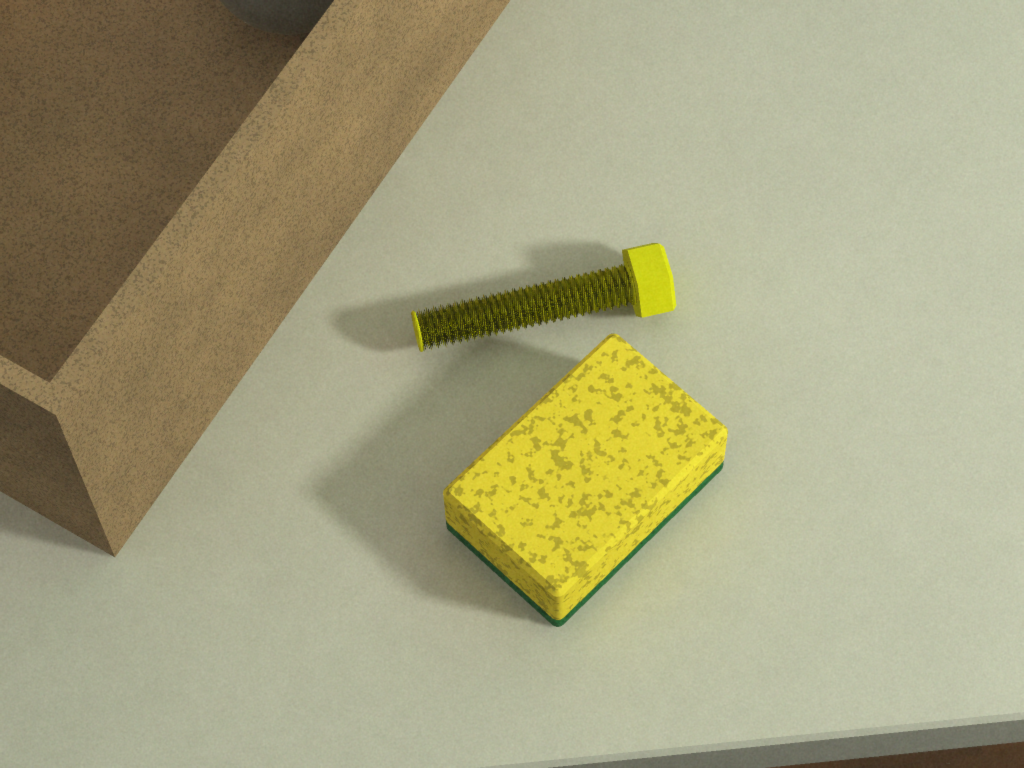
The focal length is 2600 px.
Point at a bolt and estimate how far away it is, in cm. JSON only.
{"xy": [556, 300], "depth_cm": 93.9}
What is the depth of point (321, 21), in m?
0.871
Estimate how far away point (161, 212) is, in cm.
97.5
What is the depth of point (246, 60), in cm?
100.3
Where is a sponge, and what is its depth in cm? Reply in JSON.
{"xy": [585, 479], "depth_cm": 89.4}
